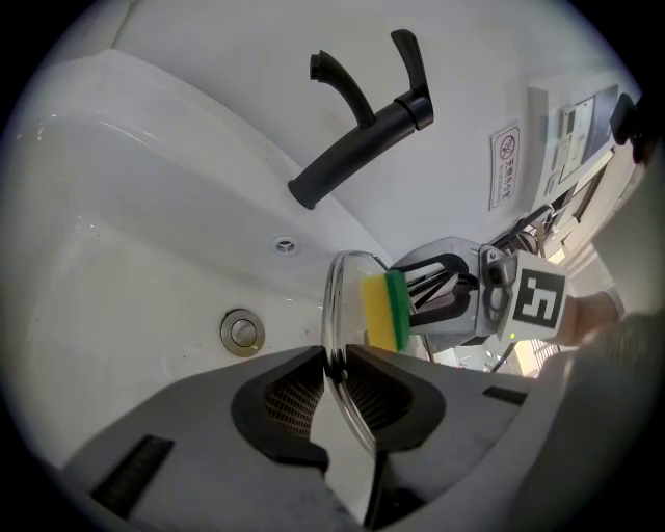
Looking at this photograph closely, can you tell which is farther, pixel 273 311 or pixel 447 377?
pixel 273 311

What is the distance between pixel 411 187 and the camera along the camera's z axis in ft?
0.945

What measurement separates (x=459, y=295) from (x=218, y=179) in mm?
277

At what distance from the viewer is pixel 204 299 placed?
0.481ft

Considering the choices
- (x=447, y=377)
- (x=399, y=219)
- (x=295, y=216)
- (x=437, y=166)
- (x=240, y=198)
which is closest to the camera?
(x=447, y=377)

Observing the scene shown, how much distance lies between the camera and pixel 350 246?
25.1 cm

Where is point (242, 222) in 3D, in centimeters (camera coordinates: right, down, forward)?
(-8.7, -4.4, 13.6)

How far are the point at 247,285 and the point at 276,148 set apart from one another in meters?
0.193

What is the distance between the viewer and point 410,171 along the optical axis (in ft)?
0.853

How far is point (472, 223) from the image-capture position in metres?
0.395

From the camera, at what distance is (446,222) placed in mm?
380

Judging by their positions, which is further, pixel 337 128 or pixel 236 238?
pixel 337 128

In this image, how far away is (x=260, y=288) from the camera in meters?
0.207

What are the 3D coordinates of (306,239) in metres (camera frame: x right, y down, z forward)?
(-0.031, -0.033, 0.178)

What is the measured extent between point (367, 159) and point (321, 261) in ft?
0.449

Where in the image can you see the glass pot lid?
[336, 302]

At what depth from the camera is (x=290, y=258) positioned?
0.190m

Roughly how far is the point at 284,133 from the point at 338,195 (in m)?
0.139
